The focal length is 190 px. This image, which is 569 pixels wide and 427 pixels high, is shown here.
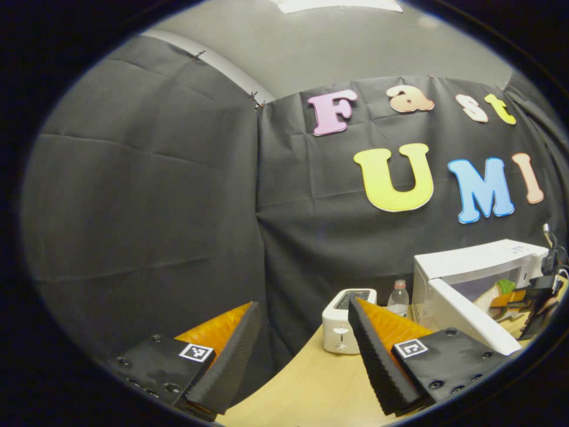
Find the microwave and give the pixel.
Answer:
(479, 258)

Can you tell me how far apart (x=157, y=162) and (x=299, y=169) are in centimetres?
62.9

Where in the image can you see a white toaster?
(344, 323)

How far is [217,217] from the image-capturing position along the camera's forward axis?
0.693 meters

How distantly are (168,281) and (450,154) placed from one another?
1.236 metres

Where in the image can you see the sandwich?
[506, 287]

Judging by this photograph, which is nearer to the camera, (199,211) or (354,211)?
(199,211)

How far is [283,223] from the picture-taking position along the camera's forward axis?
867mm

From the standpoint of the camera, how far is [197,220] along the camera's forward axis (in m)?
0.612

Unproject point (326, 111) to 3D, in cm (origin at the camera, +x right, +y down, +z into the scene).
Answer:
(22.3, -66.4, 91.5)

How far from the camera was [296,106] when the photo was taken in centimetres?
100.9

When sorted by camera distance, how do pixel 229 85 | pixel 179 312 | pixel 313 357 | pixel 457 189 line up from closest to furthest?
pixel 313 357, pixel 179 312, pixel 457 189, pixel 229 85

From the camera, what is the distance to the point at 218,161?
74.1 centimetres

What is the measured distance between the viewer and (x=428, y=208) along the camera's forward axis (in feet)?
1.998

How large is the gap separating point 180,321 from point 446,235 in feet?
3.409

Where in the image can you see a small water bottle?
(398,299)

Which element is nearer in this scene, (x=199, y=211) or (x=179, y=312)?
(x=179, y=312)

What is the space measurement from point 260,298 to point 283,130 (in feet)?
3.299

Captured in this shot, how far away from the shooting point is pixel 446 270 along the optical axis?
1.056 feet

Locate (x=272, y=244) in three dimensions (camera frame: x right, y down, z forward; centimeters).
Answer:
(-5.8, 16.3, 87.9)

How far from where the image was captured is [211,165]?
0.709 m
